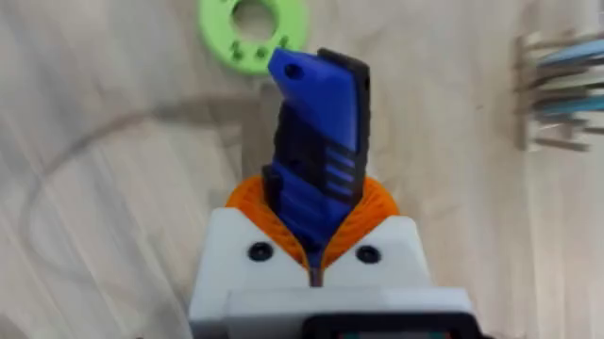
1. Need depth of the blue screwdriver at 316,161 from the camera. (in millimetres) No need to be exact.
168
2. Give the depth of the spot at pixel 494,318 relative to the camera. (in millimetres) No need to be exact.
463
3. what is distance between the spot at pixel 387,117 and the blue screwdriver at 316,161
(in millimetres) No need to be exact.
210
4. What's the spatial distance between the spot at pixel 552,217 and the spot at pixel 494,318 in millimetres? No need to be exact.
156
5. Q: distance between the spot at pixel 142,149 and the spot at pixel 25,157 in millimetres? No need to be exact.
86
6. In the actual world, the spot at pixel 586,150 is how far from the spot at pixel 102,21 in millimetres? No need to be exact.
530
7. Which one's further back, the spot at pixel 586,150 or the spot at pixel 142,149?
spot at pixel 586,150
